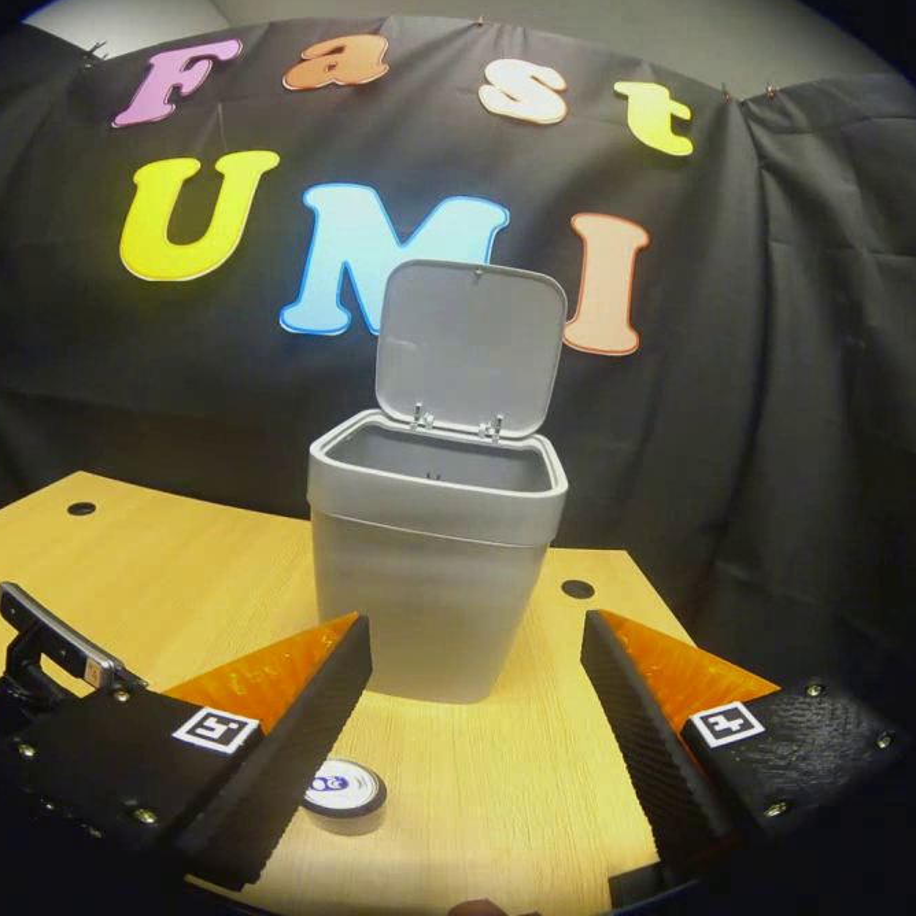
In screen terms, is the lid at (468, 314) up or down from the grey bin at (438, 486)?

Up

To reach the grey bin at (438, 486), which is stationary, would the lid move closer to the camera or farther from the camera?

Closer

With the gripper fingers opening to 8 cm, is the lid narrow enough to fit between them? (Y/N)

N

